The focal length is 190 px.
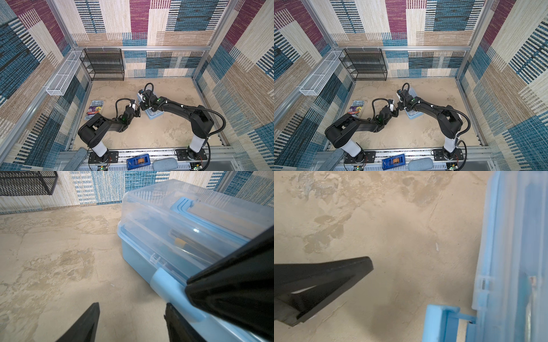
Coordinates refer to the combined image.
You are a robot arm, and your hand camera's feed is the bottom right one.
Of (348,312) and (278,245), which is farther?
(278,245)

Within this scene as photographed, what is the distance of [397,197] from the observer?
242mm

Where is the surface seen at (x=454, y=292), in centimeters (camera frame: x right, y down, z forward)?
(4.7, 3.6, 19.6)

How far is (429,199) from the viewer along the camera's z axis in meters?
0.229

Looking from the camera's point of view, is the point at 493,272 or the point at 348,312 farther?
the point at 348,312

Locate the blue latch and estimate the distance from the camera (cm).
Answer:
(437, 327), 9.8 cm

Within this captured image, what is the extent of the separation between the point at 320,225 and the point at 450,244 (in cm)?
17.1

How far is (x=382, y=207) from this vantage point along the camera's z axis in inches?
9.58

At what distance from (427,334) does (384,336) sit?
12.0 centimetres

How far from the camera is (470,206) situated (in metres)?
0.214

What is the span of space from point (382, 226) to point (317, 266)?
12.0 cm

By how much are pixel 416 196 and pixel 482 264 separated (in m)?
0.138

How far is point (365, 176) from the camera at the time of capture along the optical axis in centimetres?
26.1

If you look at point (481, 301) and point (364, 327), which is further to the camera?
point (364, 327)

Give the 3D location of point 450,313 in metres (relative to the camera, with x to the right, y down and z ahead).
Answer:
(0.025, 0.033, 0.115)

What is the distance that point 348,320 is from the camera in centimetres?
22.0

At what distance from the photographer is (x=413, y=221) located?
228mm

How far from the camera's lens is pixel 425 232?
0.725 ft
